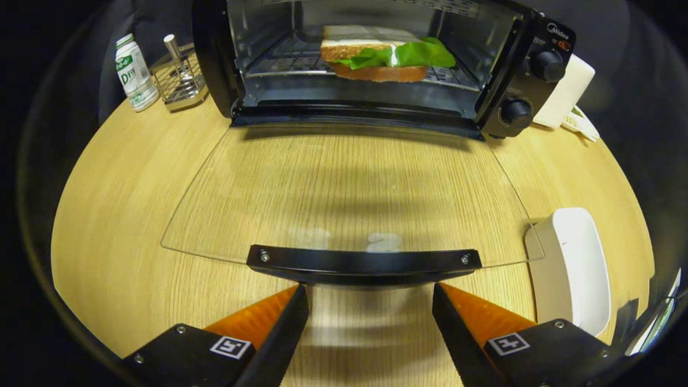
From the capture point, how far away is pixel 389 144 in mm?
237

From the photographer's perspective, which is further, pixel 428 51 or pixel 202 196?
pixel 202 196

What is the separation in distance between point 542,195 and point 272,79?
328 mm

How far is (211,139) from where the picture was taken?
0.809ft

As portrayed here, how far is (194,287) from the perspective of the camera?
156 millimetres

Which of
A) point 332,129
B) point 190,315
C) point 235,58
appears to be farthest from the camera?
point 332,129

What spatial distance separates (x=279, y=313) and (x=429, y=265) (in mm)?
87

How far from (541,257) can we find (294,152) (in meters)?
0.253

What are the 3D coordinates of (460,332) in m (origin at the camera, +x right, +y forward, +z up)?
(0.052, 0.084, -0.074)

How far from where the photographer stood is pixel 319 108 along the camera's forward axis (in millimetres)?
221

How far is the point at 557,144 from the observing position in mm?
250

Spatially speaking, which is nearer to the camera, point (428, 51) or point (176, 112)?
point (428, 51)

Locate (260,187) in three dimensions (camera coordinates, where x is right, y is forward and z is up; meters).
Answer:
(-0.076, 0.208, 0.006)

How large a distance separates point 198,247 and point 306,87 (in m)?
0.203

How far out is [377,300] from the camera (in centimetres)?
15.4

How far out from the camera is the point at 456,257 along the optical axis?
12.3cm

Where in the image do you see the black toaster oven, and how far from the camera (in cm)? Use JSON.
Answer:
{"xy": [374, 51], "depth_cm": 15.5}

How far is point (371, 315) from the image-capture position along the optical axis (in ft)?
0.485
